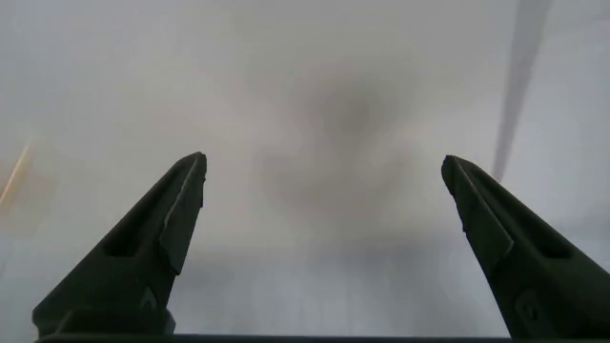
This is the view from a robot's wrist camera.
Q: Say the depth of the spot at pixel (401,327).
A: The depth of the spot at pixel (401,327) is 62.3 cm.
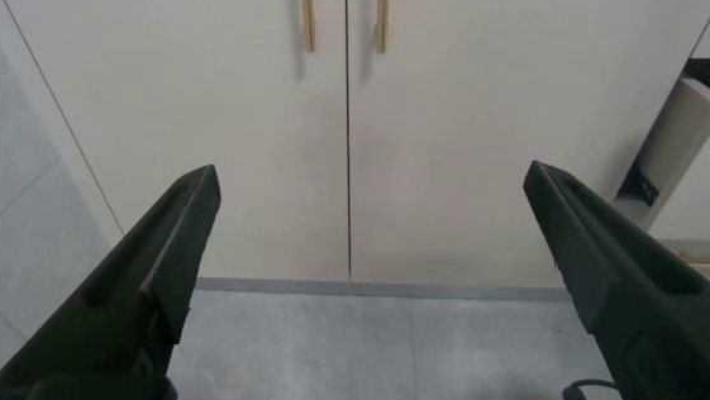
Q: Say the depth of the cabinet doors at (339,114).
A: The depth of the cabinet doors at (339,114) is 57.9 cm.
